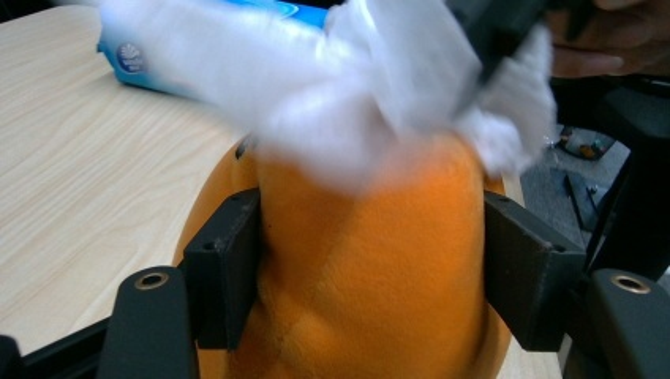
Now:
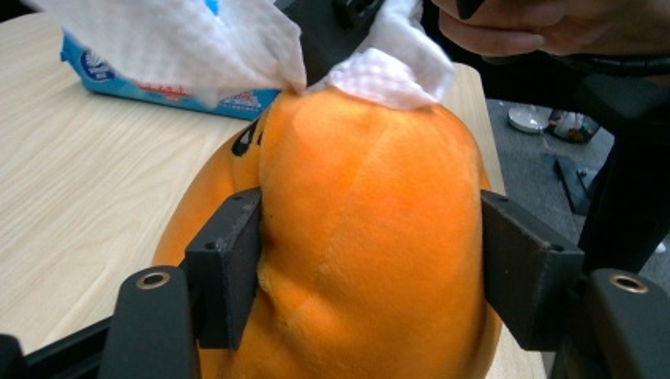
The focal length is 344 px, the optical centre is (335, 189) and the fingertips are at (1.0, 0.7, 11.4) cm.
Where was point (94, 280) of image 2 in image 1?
[127, 262]
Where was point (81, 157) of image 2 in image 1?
[113, 144]
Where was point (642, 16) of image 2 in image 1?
out of view
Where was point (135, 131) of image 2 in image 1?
[164, 123]
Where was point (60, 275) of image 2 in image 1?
[95, 256]
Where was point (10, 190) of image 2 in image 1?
[47, 172]
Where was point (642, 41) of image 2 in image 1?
out of view
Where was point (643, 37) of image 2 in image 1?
out of view
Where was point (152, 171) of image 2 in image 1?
[181, 162]
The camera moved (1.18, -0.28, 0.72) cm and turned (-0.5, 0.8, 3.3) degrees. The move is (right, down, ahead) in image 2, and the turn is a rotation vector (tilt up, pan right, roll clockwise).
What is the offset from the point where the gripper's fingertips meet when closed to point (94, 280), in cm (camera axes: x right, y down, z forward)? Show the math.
Match in image 1: (127, 262)
Lens distortion: small
Corrected for the turn = (127, 262) rotated by (0.5, -0.8, -3.3) degrees = (125, 272)
Disparity in x = 125 - 94 = 31 px
Pixels from centre = 125 - 335 = -210 px
Depth = (focal length * move right - pixels from centre * move ahead) / disparity = (344 * 1.18 - (-210) * 0.72) / 31 = (405.92 - (-151.2)) / 31 = 557.12 / 31 = 18.0 cm
Right of the camera = (x - centre x) * depth / focal length = (94 - 335) * 18.0 / 344 = -12.6 cm
Down from the camera = (y - centre y) * depth / focal length = (280 - 189) * 18.0 / 344 = 4.8 cm
From the fingertips = (right, down, depth) - fingertips = (-12.6, 4.8, 18.0) - (1.0, 0.7, 11.4) = (-13.6, 4.1, 6.6) cm
Is that point where the fingertips would close? no
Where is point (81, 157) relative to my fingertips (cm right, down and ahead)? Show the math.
Match in image 1: (113, 144)
Lens distortion: small
Corrected for the turn = (113, 144) rotated by (0.5, -0.8, -3.3) degrees = (104, 154)
Disparity in x = 104 - 81 = 23 px
Pixels from centre = 104 - 335 = -231 px
Depth = (focal length * move right - pixels from centre * move ahead) / disparity = (344 * 1.18 - (-231) * 0.72) / 23 = (405.92 - (-166.32)) / 23 = 572.24 / 23 = 24.9 cm
Right of the camera ~ -18.6 cm
Down from the camera ~ -2.4 cm
From the fingertips = (right, down, depth) - fingertips = (-18.6, -2.4, 24.9) - (1.0, 0.7, 11.4) = (-19.6, -3.1, 13.5) cm
Is that point where the fingertips would close? no
